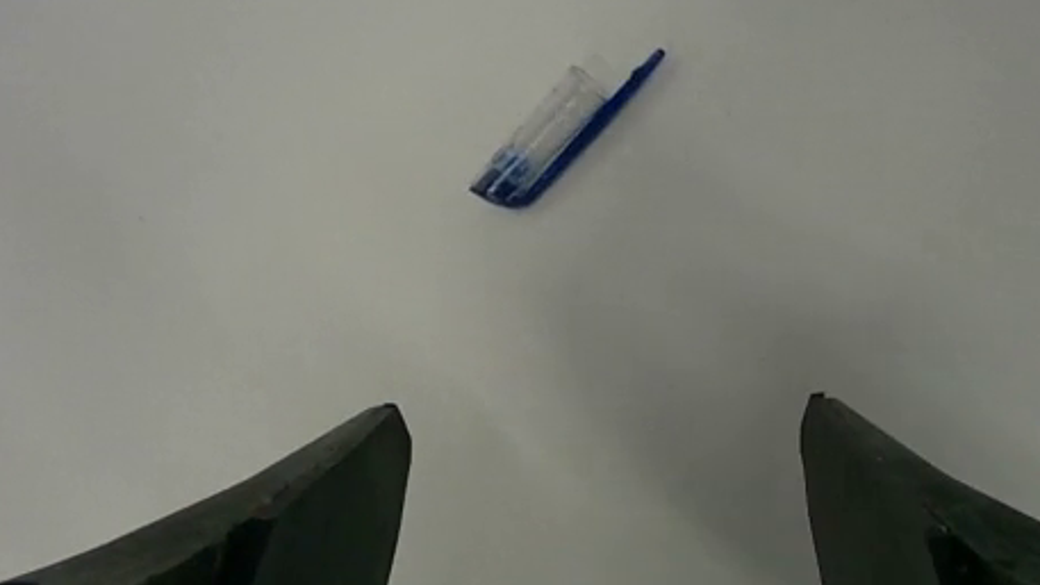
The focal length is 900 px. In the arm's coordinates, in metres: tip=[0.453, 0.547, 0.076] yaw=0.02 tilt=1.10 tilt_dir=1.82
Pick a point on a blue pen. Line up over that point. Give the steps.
Blue pen: pixel (576, 110)
Going straight down, the gripper lands at: (689, 428)
Offset right in the picture ≈ -0.023 m
Offset up in the picture ≈ 0.071 m
Picture right, in the arm's axes = (cos(yaw), sin(yaw)) = (cos(0.02), sin(0.02)) = (1.000, 0.020)
Picture up, in the arm's axes = (-sin(yaw), cos(yaw)) = (-0.020, 1.000)
Move = offset right × picture right + offset up × picture up = -0.023 × (1.000, 0.020) + 0.071 × (-0.020, 1.000) = (-0.024, 0.071) m
Goal = tip + move = (0.453, 0.547) + (-0.024, 0.071) = (0.429, 0.618) m
Length of the move = √((-0.024)² + 0.071²) = 0.075 m
Lined up before the move (within 0.02 m)? 0.075 ≥ 0.02, so no
